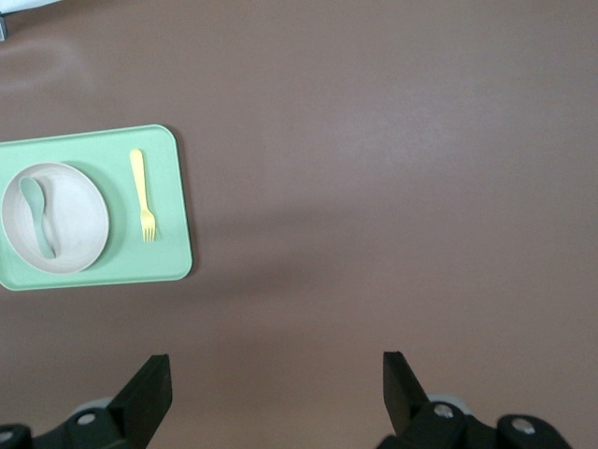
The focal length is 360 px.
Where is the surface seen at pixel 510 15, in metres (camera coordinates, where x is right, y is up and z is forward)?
(0.310, 0.311, 0.530)

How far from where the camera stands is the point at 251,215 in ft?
2.012

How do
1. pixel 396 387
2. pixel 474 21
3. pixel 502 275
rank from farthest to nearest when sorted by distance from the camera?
pixel 502 275 > pixel 474 21 > pixel 396 387

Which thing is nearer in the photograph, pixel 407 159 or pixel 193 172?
pixel 407 159

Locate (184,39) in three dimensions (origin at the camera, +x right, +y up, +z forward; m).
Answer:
(-0.189, 0.301, 0.581)

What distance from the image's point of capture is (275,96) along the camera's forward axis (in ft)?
1.904

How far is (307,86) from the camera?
1.880 feet

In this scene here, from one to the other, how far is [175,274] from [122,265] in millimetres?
99

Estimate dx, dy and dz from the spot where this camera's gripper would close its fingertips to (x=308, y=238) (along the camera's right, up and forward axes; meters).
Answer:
(0.023, 0.040, 0.445)

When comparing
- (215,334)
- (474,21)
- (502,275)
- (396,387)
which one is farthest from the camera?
(215,334)

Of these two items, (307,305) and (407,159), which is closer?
(407,159)

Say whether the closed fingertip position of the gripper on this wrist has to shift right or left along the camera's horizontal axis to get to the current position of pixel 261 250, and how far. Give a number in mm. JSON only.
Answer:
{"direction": "left", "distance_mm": 58}

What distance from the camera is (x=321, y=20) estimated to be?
55.6 cm

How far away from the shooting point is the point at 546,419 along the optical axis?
2.013 ft

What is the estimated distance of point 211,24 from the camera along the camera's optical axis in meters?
0.574

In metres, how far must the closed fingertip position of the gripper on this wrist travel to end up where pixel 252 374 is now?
0.541

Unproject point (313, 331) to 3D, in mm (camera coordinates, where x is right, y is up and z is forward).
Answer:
(21, -184, 632)

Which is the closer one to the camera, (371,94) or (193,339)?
(371,94)

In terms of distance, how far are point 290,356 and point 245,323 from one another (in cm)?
10.0

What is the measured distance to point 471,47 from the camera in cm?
54.1

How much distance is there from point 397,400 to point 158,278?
23.33 inches

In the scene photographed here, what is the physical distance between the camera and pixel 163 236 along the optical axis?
62.9cm

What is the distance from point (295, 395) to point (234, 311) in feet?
0.622

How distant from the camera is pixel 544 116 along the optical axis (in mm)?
545

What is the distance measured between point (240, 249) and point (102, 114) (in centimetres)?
32.9

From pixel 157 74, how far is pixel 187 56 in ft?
0.192

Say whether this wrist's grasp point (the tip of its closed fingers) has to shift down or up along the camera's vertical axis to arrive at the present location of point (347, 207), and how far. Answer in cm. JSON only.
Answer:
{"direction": "up", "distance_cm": 9.1}
